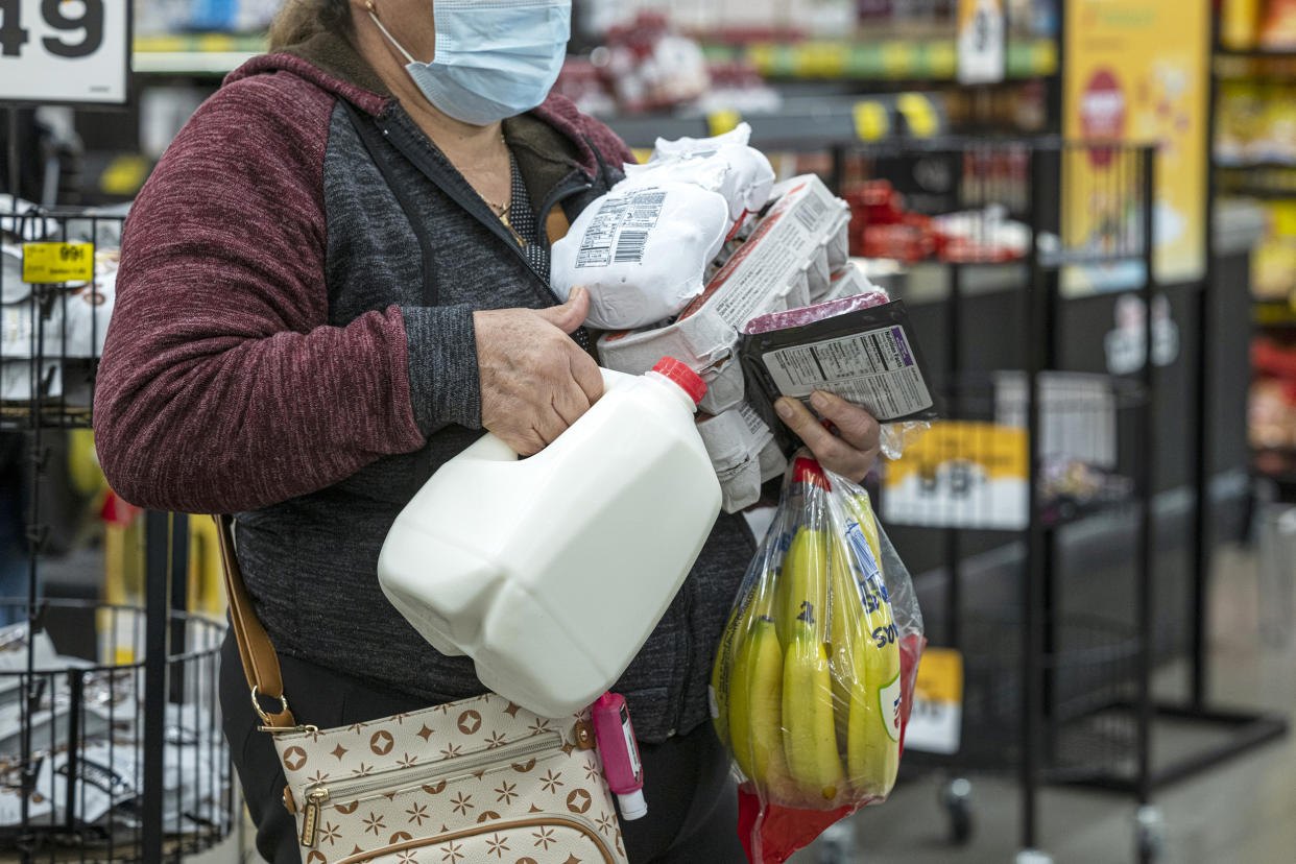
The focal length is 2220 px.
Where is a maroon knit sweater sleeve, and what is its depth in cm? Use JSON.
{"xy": [242, 321], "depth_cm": 143.7}
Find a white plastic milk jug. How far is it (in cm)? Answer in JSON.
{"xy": [560, 545], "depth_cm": 141.6}
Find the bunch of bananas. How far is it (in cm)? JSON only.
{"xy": [815, 669], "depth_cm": 160.5}
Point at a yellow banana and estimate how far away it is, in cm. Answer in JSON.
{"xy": [874, 695], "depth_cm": 160.4}
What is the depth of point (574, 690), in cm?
143.6
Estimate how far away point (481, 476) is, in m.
1.436
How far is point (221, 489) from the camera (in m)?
1.436
